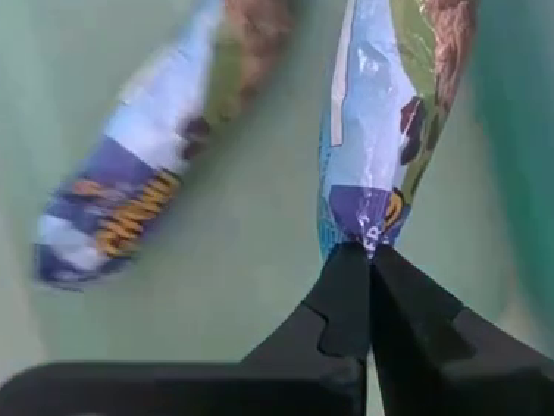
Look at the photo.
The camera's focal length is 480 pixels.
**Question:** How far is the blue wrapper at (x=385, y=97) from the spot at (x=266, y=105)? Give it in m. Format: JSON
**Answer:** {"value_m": 0.069}

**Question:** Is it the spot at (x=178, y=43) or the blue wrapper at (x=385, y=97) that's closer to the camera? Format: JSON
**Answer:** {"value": "blue wrapper at (x=385, y=97)"}

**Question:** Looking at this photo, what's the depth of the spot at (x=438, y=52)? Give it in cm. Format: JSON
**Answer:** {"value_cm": 10.7}

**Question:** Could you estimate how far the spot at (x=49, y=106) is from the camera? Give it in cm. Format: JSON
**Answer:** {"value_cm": 16.9}

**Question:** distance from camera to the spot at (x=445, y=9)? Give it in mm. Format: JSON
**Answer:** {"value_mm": 108}

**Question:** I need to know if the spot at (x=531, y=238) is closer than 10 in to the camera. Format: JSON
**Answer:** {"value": true}

